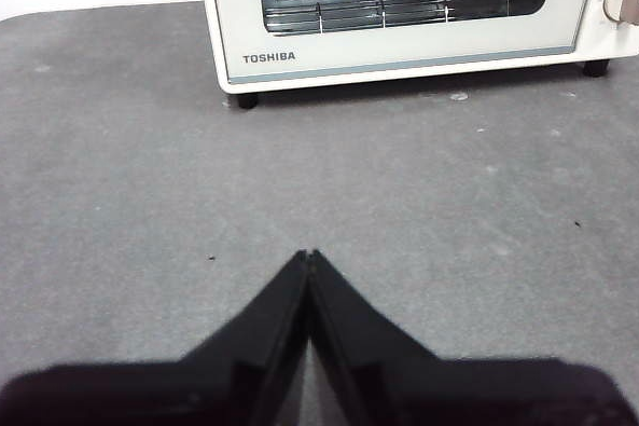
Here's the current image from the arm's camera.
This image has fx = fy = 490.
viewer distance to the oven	39.2 centimeters
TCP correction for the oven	right 17.3 centimeters, up 5.3 centimeters
